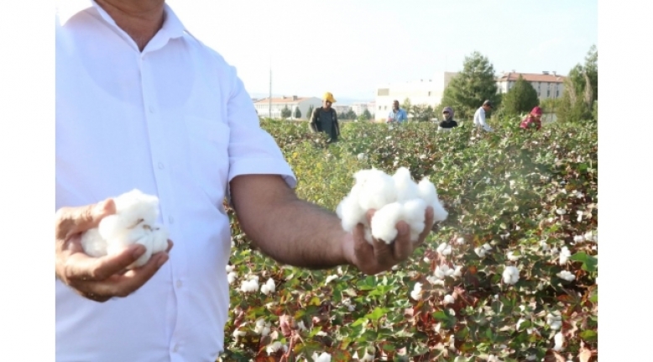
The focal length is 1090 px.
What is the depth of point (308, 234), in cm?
164.2
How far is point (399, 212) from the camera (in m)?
1.302
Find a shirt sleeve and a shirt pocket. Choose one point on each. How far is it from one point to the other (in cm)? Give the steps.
Shirt sleeve: at (252, 139), depth ≈ 181.4 cm
Shirt pocket: at (209, 155), depth ≈ 173.8 cm
Difference across the image ≈ 6.9 cm
Depth difference = 181.4 − 173.8 = 7.6 cm
Straight-line distance = √(difference across the image² + depth difference²) = √(6.9² + 7.6²) = 10.3 cm
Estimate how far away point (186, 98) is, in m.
1.765
